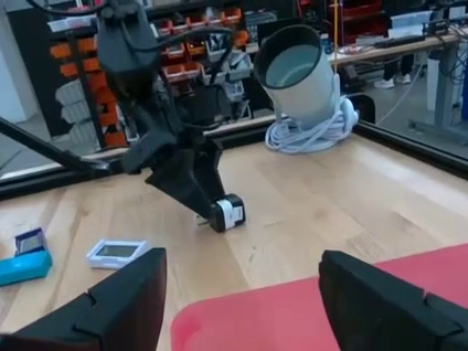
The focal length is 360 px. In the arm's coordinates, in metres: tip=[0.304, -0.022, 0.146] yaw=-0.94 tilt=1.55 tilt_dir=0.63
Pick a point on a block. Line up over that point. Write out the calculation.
Block: pixel (231, 213)
Going straight down, the gripper lands: below the image
Offset right in the image: about -0.003 m
Offset up in the image: about 0.284 m
Image right, in the arm's axes = (cos(yaw), sin(yaw)) = (cos(-0.94), sin(-0.94)) = (0.590, -0.808)
Image up, in the arm's axes = (-sin(yaw), cos(yaw)) = (0.808, 0.590)
Move = offset right * image right + offset up * image up = -0.003 * (0.590, -0.808) + 0.284 * (0.808, 0.590) = (0.228, 0.170) m
Target = tip + move = (0.304, -0.022) + (0.228, 0.170) = (0.532, 0.148) m
Length of the move = sqrt(0.228^2 + 0.170^2) = 0.284 m
Lined up to begin with (within 0.02 m)? 0.284 >= 0.02, so no
